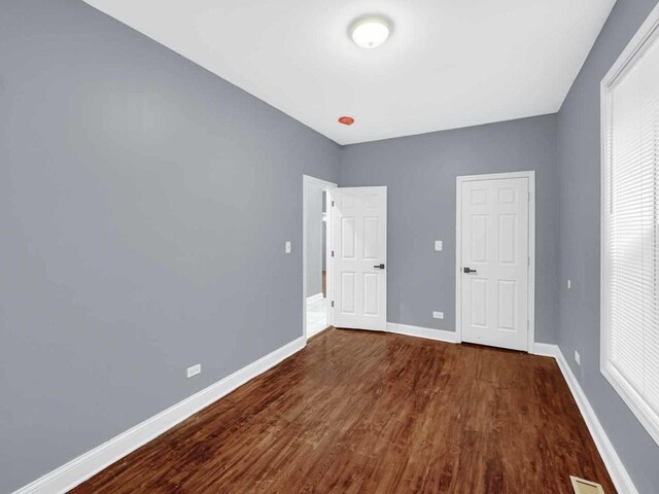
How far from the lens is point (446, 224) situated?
161 inches

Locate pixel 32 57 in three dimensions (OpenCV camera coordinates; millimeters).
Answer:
(-1497, -957, 1619)

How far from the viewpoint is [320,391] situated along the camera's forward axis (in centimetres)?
287

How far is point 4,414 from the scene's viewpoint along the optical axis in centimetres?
155

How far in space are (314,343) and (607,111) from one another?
3539 millimetres

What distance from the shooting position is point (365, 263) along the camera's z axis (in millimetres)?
4570

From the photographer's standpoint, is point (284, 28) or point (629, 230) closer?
point (629, 230)

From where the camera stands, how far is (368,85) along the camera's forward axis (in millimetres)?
2879

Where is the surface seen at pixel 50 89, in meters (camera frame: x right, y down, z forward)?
(-1.47, -0.83, 1.69)

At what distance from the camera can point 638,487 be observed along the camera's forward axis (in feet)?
5.04

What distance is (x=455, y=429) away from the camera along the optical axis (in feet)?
7.49

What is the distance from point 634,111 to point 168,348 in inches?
125

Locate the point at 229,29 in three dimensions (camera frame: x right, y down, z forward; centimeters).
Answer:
(-65, -141, 209)

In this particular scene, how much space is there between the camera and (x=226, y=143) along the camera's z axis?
2793 mm

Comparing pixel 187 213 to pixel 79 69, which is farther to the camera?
pixel 187 213

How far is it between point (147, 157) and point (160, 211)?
1.20ft

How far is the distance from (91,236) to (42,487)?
1.32 metres

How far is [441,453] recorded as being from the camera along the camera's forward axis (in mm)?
2039

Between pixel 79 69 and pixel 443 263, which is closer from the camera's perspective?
pixel 79 69

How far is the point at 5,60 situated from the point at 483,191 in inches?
164

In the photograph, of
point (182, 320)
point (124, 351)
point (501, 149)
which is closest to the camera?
point (124, 351)

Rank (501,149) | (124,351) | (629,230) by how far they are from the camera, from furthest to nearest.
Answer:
(501,149) > (124,351) > (629,230)

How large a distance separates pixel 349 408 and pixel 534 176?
3.19 metres
